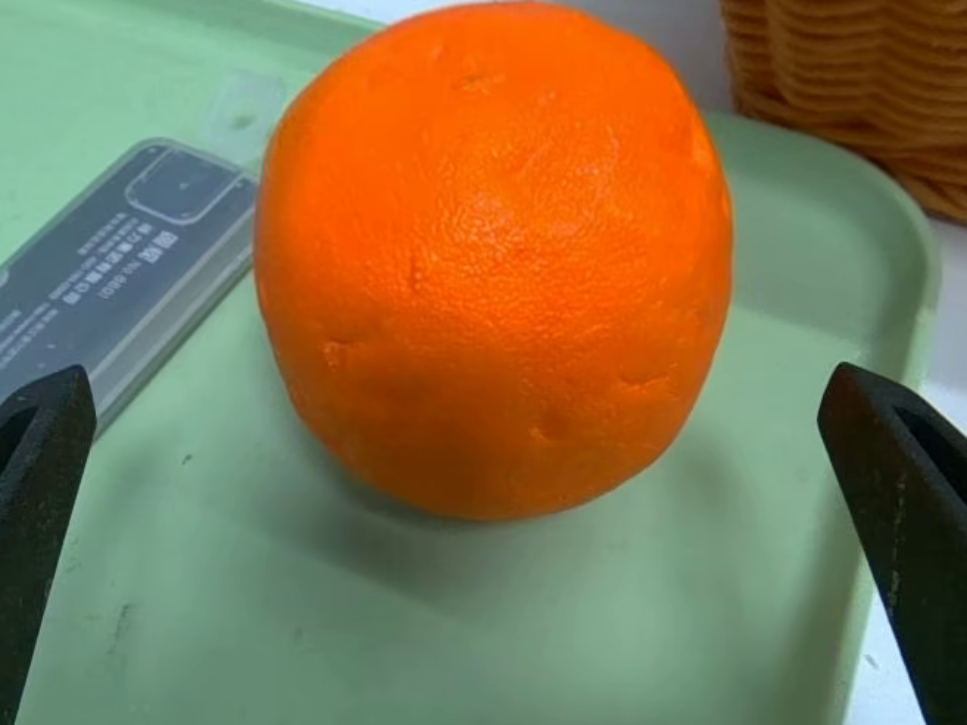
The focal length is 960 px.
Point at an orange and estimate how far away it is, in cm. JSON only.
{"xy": [490, 241], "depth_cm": 11.6}
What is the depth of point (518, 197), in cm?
11.7
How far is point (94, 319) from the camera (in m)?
0.185
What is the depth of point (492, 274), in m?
0.116
